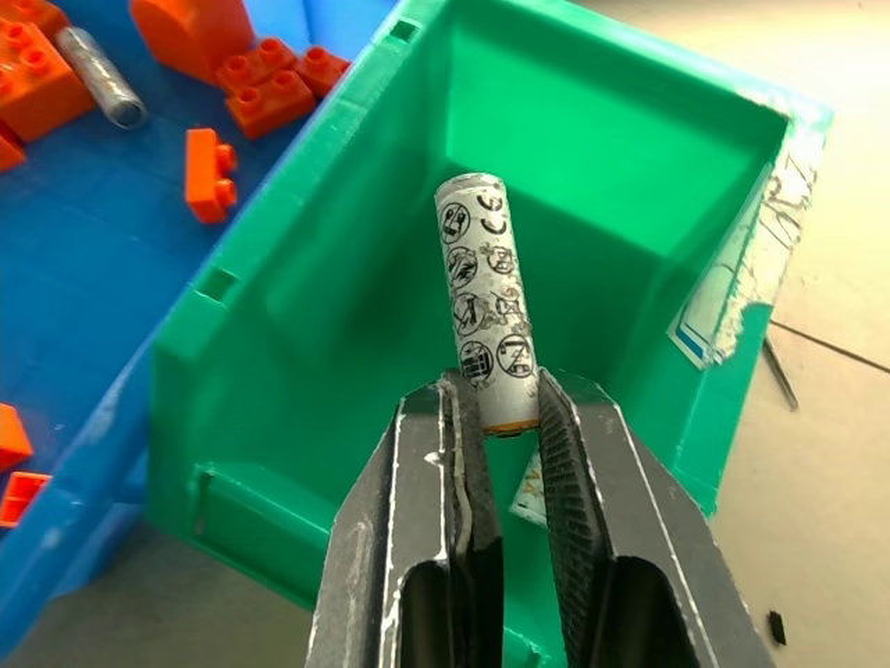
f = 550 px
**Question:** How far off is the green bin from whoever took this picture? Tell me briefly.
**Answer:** Depth: 17 cm.

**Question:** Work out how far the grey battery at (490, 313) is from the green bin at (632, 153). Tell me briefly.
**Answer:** Somewhere around 10 cm.

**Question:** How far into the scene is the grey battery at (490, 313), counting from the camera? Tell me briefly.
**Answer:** About 10 cm.

